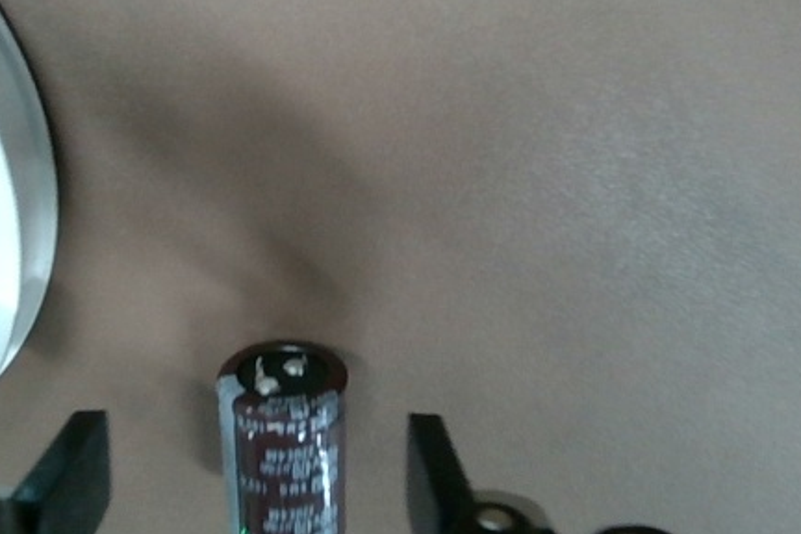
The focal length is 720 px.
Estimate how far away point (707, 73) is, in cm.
15.6
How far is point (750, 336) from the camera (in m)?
0.177
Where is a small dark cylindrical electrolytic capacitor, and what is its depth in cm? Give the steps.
Location: (282, 453)
Opposite edges: (223, 454), (344, 457)
Span in the image = √((344 − 223)² + (457 − 454)²) = 121 px
Real span ≈ 2.8 cm
Distance from the camera = focal length × real span ÷ span in the image = 720 × 2.8 ÷ 121 = 16.7 cm
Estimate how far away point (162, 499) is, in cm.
19.7
